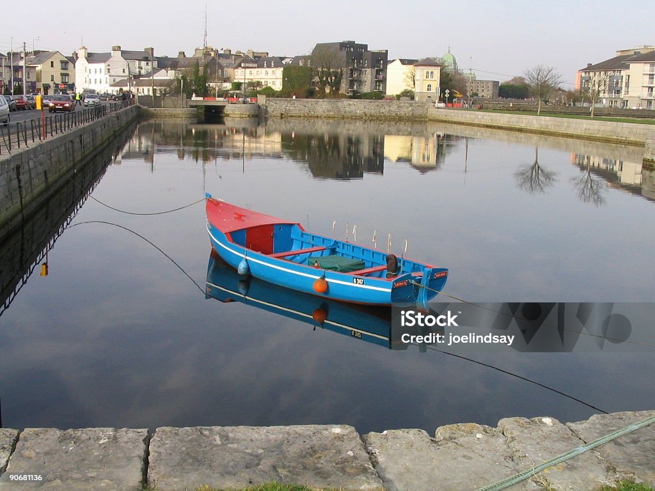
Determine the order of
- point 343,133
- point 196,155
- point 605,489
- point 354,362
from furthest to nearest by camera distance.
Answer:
point 343,133, point 196,155, point 354,362, point 605,489

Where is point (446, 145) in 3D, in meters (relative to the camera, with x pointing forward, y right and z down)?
(60.19, 10.10, -8.52)

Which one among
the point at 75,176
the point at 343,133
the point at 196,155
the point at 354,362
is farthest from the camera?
the point at 343,133

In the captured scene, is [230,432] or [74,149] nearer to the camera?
[230,432]

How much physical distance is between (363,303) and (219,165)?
29.0 meters

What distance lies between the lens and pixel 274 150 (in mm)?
52875

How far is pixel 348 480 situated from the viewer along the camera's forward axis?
6.17 m

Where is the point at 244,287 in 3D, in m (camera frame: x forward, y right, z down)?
(16.73, -1.98, 0.99)

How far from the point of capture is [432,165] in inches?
1767

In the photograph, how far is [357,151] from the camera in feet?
176

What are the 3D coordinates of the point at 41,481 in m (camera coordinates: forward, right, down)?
(6.02, -2.43, 2.00)

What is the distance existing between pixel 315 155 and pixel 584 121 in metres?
31.6

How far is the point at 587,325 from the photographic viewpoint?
14.8 meters

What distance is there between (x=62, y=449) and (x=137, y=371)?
4948 millimetres

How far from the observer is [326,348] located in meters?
13.1

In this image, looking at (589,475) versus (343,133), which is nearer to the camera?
(589,475)

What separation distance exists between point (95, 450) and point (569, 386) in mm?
7758

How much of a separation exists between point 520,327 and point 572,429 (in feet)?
24.1

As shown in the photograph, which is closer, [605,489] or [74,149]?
[605,489]

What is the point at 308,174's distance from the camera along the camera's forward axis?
126 ft

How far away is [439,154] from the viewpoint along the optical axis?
5209 cm

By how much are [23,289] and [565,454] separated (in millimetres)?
13147

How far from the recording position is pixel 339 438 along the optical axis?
6941 millimetres
